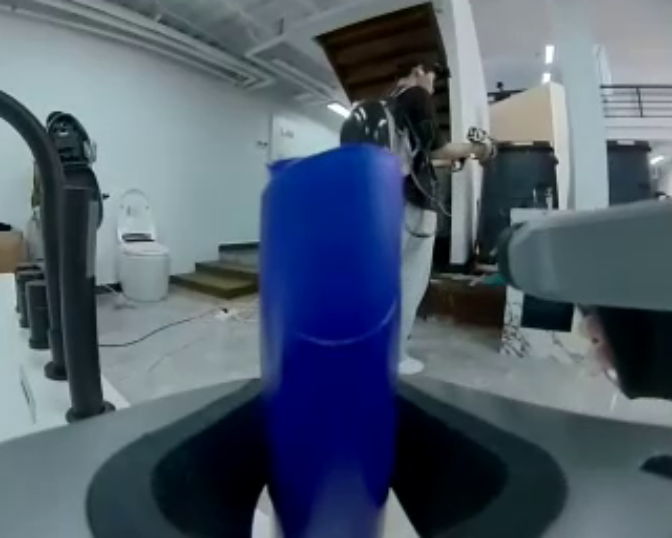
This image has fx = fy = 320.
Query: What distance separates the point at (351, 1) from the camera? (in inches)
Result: 85.5 in
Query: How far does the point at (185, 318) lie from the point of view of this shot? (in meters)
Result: 2.153 m
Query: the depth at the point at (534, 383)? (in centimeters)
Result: 137.9 cm
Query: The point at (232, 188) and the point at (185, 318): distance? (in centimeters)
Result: 209.9 cm
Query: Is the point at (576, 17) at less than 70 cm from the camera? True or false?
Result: False
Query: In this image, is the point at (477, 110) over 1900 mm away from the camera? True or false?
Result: True
